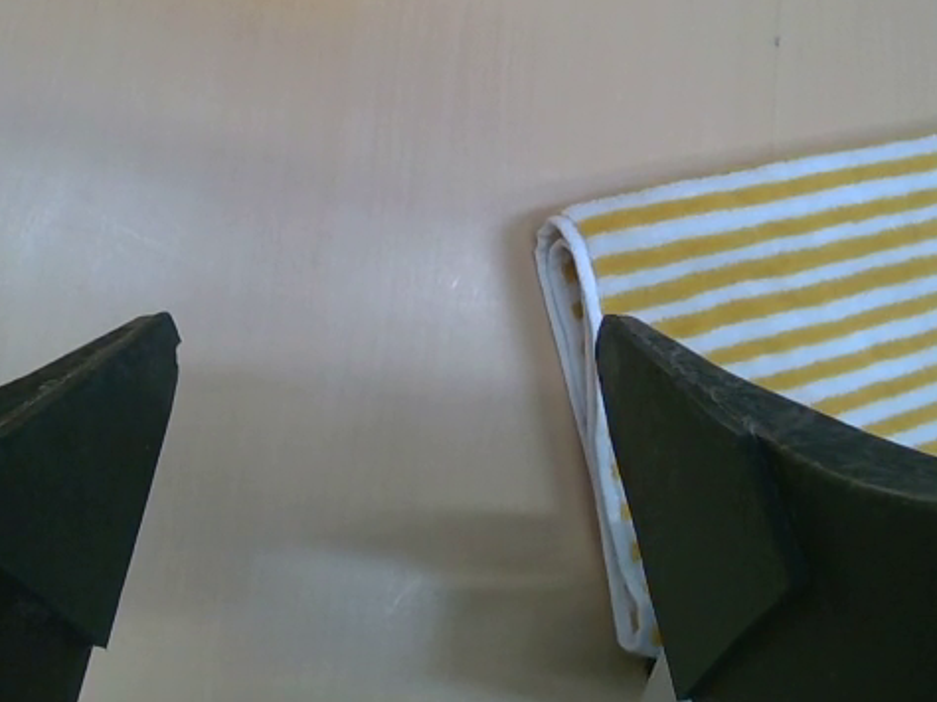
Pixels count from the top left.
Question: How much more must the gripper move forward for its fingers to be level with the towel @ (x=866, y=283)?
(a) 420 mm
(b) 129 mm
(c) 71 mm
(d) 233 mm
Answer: (b)

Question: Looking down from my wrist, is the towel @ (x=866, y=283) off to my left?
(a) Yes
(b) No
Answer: (b)

